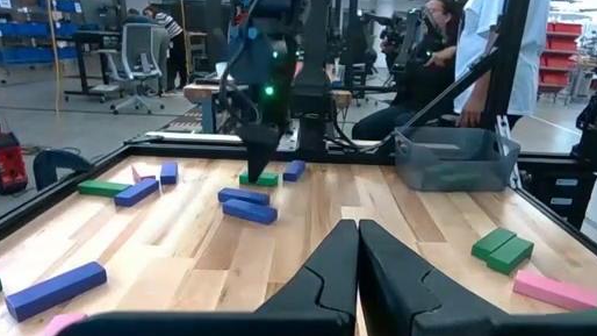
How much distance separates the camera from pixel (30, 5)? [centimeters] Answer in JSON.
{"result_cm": 459}
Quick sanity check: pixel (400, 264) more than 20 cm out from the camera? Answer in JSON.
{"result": false}
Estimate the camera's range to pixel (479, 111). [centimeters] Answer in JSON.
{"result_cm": 76}
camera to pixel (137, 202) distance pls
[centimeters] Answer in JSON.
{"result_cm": 57}
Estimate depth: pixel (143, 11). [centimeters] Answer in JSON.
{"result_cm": 474}
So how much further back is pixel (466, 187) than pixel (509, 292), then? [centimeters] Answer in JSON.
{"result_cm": 24}
